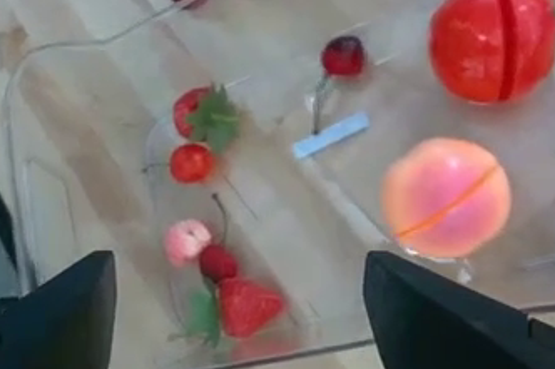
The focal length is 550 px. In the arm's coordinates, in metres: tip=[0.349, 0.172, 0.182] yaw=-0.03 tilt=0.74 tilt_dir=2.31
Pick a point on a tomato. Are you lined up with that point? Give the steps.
Tomato: pixel (493, 37)
Going straight down, the gripper lands at: (430, 265)
Offset right in the image ≈ 0.037 m
Offset up in the image ≈ 0.092 m
Image right, in the arm's axes = (cos(yaw), sin(yaw)) = (cos(-0.03), sin(-0.03)) = (1.000, -0.030)
Image up, in the arm's axes = (-sin(yaw), cos(yaw)) = (0.030, 1.000)
Move = offset right × image right + offset up × image up = 0.037 × (1.000, -0.030) + 0.092 × (0.030, 1.000) = (0.040, 0.091) m
New position = tip + move = (0.349, 0.172) + (0.040, 0.091) = (0.389, 0.263) m
Length of the move = √(0.040² + 0.091²) = 0.099 m
Lined up (within 0.02 m)? 0.099 ≥ 0.02, so no
